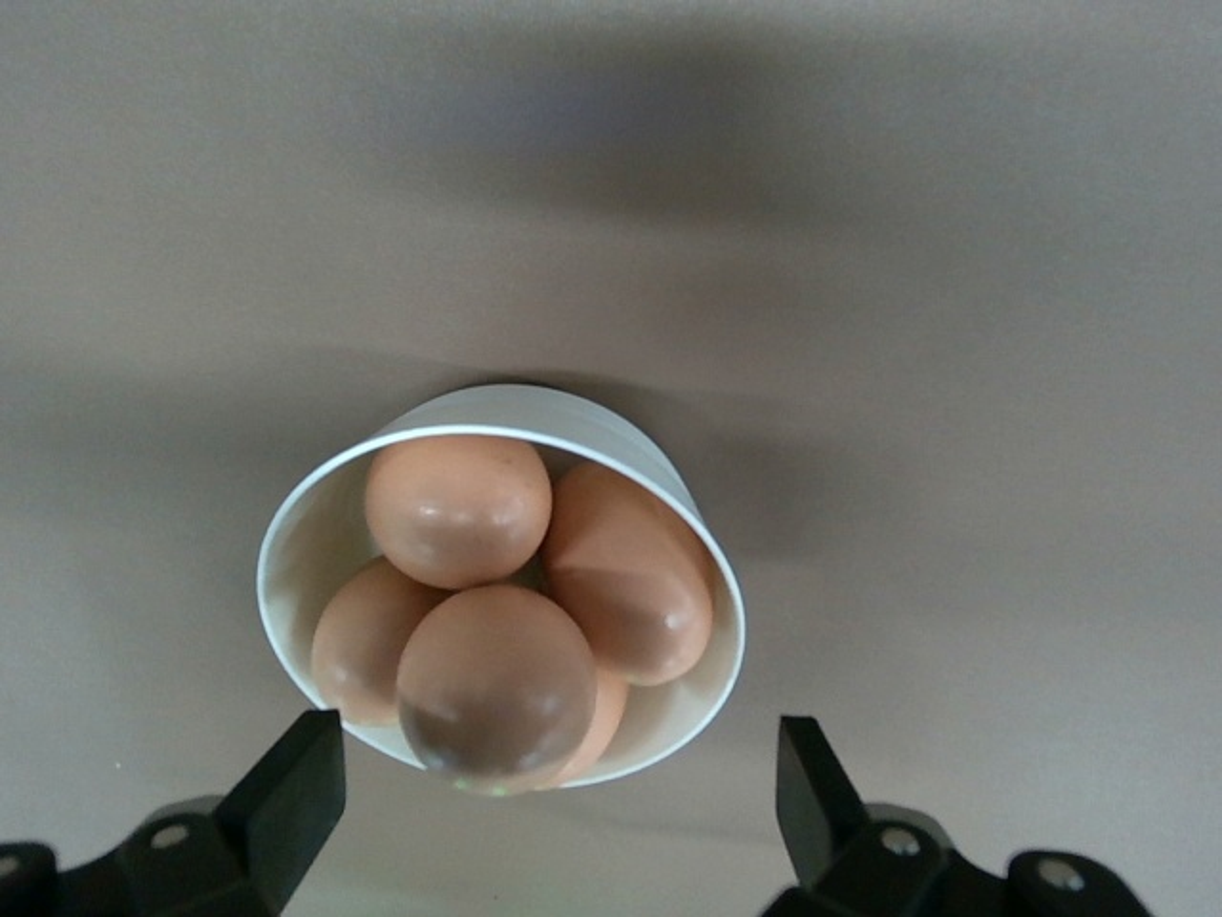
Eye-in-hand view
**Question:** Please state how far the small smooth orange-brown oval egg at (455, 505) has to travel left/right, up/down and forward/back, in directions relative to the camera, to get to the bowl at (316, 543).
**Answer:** Left by 0.045 m, then down by 0.012 m, then forward by 0.035 m

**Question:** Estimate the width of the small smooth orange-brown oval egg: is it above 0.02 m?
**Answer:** Yes

